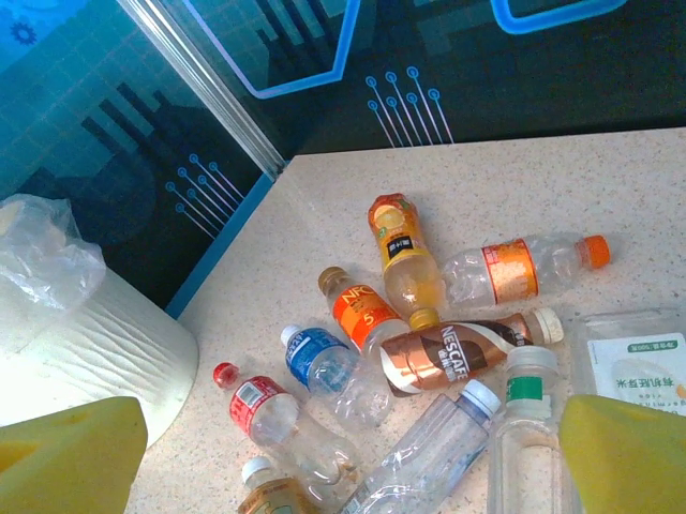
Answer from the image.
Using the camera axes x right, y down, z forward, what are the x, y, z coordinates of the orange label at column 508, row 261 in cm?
(15.6, 0.0, 39.9)
